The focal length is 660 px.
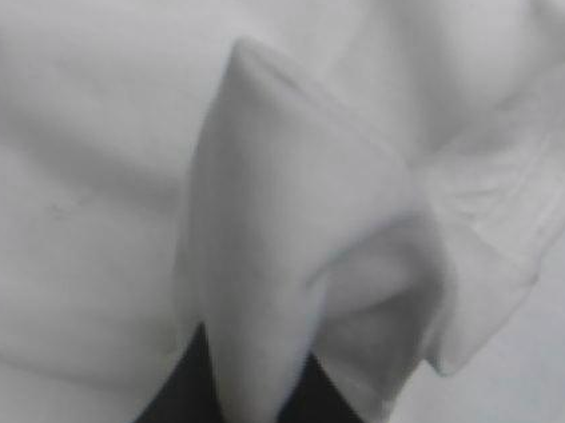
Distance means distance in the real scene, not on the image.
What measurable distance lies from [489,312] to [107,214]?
10.6cm

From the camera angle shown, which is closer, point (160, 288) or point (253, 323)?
point (253, 323)

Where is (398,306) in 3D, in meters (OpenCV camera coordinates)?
(0.028, 0.023, 0.165)

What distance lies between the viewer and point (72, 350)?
0.645 feet

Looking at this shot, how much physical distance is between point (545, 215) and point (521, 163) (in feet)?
0.048

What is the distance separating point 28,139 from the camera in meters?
0.183

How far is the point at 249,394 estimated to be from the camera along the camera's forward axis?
0.310 feet

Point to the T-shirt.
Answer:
(275, 270)

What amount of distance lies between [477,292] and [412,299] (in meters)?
0.017

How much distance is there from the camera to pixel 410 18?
17.1 cm

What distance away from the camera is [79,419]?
0.201 metres

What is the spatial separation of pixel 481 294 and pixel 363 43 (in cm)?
7.1

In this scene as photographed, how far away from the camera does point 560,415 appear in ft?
0.630

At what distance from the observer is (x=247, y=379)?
0.320ft

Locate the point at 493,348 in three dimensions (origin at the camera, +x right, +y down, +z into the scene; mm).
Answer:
(58, 38, 187)

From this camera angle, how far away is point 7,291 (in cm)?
19.4

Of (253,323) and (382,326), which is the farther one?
(382,326)
